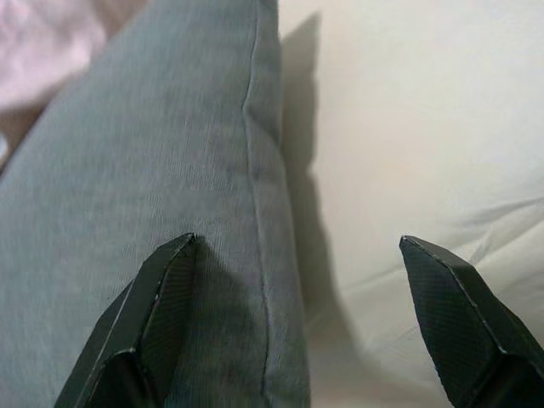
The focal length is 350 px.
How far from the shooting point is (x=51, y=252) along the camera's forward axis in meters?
0.127

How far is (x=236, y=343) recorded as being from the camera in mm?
100

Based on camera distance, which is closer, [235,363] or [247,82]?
[235,363]

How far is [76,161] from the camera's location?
0.469 feet

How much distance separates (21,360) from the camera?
0.382 ft

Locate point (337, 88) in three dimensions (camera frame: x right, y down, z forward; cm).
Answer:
(4.6, -7.7, 24.0)

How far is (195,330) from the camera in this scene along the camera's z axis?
0.100m

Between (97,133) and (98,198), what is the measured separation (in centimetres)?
3.3

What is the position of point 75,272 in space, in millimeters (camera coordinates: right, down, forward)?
(-67, 25, 118)

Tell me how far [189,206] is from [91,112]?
0.246ft

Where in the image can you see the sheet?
(408, 127)

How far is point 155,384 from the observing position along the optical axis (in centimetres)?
7.2

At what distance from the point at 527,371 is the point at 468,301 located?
0.015m

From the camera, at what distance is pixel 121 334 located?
0.069 meters

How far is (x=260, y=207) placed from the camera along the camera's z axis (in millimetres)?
132

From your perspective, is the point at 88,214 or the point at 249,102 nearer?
the point at 88,214

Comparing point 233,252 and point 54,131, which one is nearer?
point 233,252

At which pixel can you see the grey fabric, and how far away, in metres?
[154, 153], 0.134 metres

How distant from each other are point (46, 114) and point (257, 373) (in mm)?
179
